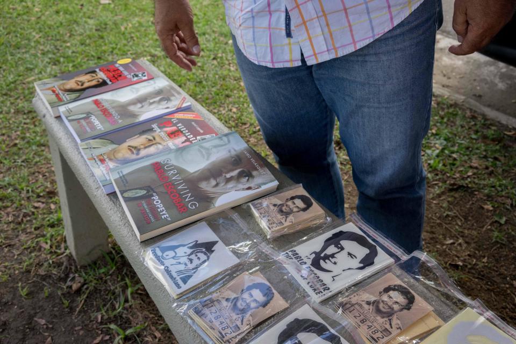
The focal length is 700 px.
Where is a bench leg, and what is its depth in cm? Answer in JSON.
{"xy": [78, 213], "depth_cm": 141.9}
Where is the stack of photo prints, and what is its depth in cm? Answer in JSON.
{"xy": [286, 212], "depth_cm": 102.7}
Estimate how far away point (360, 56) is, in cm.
100.5
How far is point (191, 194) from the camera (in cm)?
106.0
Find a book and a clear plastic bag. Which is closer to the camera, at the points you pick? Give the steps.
Book: at (190, 183), depth ≈ 108.1 cm
Clear plastic bag: at (337, 257), depth ≈ 96.4 cm
Comparison: 96.4 < 108.1
Closer: clear plastic bag
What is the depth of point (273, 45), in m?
1.05
